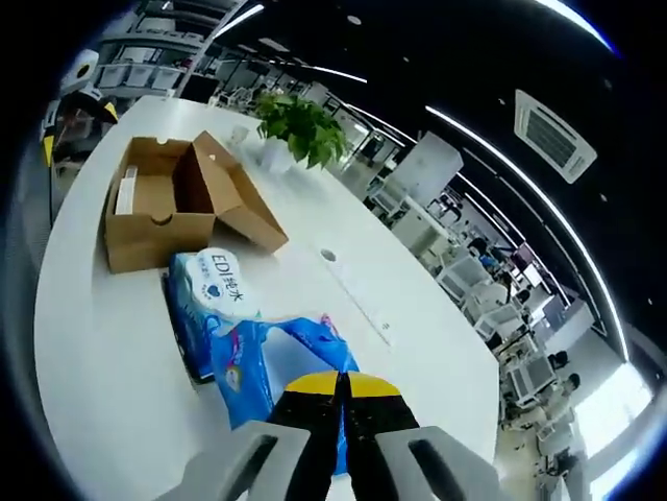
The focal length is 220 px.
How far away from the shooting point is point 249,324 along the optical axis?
137 millimetres

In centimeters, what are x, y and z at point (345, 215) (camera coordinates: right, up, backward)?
(0.5, 20.0, -81.4)

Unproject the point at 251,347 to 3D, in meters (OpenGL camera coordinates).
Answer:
(-0.056, -0.048, -0.120)

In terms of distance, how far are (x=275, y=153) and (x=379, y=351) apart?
684 millimetres

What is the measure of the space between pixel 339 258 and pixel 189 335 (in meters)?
0.410

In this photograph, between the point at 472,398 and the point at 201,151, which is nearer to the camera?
the point at 201,151

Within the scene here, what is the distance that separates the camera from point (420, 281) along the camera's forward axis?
80.6 cm

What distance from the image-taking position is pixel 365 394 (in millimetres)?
79

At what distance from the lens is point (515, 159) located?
8.869 feet

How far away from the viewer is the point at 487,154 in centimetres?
362.3

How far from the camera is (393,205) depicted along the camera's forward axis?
128.03 inches

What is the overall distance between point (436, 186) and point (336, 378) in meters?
5.872

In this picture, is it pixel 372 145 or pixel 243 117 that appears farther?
pixel 372 145

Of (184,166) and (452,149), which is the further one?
(452,149)

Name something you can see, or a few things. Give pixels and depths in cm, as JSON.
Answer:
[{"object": "potted green plant", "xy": [302, 125], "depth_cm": 59.2}, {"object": "blue-and-white soft pack", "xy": [208, 292], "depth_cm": 18.7}, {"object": "box", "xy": [172, 204], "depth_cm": 30.9}]

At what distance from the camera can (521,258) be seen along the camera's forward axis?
7.861 ft

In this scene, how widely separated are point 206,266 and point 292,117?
59.8 cm

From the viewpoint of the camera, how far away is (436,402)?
1.184 feet
